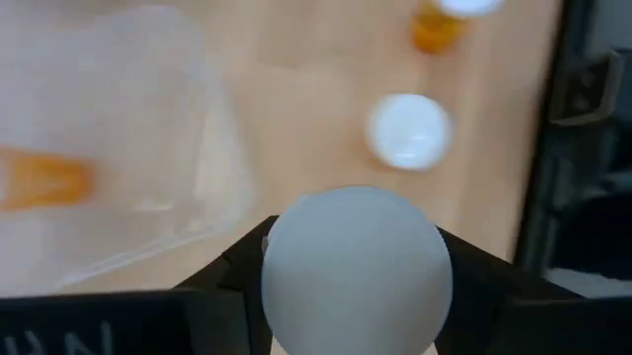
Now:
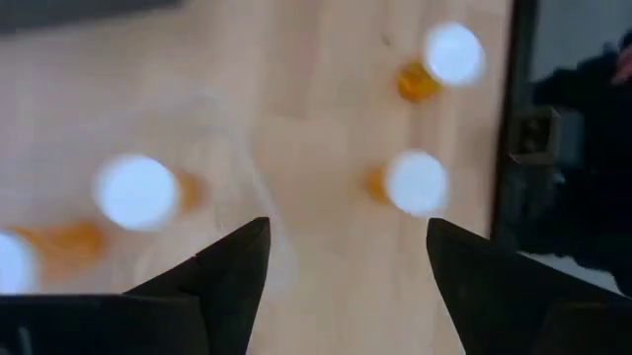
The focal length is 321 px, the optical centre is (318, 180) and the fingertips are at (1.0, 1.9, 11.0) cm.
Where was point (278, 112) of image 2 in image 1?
[269, 62]
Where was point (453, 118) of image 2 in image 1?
[480, 73]
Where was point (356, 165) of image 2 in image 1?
[355, 120]
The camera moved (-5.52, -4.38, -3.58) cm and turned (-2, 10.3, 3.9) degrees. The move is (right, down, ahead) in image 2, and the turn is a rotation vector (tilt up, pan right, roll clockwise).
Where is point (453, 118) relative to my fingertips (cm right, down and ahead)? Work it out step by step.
Same point in image 1: (480, 73)
Lens distortion: small
Corrected for the turn = (480, 73) rotated by (2, -10.3, -3.9) degrees = (407, 60)
Disparity in y = 60 − 118 = -58 px
Pixels from centre = 60 − 180 = -120 px
Depth = (focal length × move down − pixels from centre × move ahead) ÷ disparity = (321 × (-4.38) − (-120) × (-3.58)) ÷ (-58) = (-1405.98 − 429.6) ÷ (-58) = -1835.58 ÷ (-58) = 31.6 cm
Right of the camera = (x − centre x) × depth ÷ focal length = (453 − 318) × 31.6 ÷ 321 = 13.3 cm
Down from the camera = (y − centre y) × depth ÷ focal length = (118 − 180) × 31.6 ÷ 321 = -6.1 cm
Offset = (right, down, depth) − fingertips = (13.3, -6.1, 31.6) − (1.0, 1.9, 11.0) = (12.3, -8.0, 20.6) cm
Would the fingertips close on that exact spot? no
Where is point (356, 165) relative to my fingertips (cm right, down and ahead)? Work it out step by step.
Same point in image 1: (355, 120)
Lens distortion: small
Corrected for the turn = (355, 120) rotated by (2, -10.3, -3.9) degrees = (293, 108)
Disparity in x = 293 − 356 = -63 px
Pixels from centre = 293 − 318 = -25 px
Depth = (focal length × move right − pixels from centre × move ahead) ÷ disparity = (321 × (-5.52) − (-25) × (-3.58)) ÷ (-63) = (-1771.92 − 89.5) ÷ (-63) = -1861.42 ÷ (-63) = 29.5 cm
Right of the camera = (x − centre x) × depth ÷ focal length = (356 − 318) × 29.5 ÷ 321 = 3.5 cm
Down from the camera = (y − centre y) × depth ÷ focal length = (165 − 180) × 29.5 ÷ 321 = -1.4 cm
Offset = (right, down, depth) − fingertips = (3.5, -1.4, 29.5) − (1.0, 1.9, 11.0) = (2.5, -3.3, 18.5) cm
Would the fingertips close on that exact spot? no
